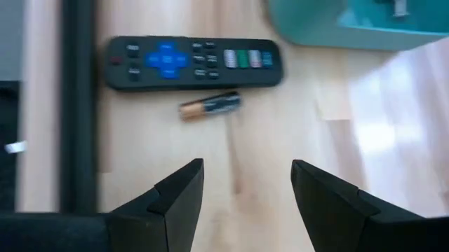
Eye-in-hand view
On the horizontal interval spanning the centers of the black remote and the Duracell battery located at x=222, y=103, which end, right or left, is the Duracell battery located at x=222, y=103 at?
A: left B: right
B
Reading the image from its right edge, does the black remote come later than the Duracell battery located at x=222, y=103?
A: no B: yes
B
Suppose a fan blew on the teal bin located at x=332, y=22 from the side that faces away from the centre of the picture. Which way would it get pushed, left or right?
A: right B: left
B
